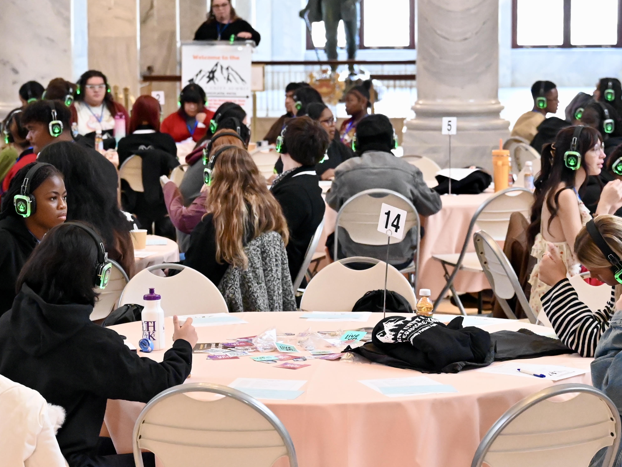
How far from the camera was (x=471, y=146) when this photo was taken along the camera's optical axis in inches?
453

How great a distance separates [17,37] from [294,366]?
8242 mm

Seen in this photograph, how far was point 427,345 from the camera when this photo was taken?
409 cm

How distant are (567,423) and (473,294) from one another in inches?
222

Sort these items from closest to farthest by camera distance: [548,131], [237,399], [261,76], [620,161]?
[237,399], [620,161], [548,131], [261,76]

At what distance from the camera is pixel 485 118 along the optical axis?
11511 millimetres

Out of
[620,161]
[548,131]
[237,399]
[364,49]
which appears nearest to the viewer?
[237,399]

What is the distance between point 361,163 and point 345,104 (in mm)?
6071

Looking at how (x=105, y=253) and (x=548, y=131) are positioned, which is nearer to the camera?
(x=105, y=253)

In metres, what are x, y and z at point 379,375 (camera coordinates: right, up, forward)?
(0.20, -0.42, 4.06)

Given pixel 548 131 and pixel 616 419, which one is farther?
pixel 548 131

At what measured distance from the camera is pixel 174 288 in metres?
5.22

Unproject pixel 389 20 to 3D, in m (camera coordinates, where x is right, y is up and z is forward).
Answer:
(1.74, 4.74, 30.44)

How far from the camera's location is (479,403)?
3.86 meters

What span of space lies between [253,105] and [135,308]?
10.3 m

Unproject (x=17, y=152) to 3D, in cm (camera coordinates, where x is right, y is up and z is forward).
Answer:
(-182, 50, 836)

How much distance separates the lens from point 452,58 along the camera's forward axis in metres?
11.4

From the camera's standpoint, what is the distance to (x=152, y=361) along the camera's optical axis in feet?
12.2

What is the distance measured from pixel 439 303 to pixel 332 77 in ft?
39.3

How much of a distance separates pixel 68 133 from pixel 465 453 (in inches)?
162

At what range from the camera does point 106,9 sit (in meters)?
16.7

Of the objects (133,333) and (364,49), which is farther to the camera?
(364,49)

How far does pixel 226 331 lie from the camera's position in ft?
15.6
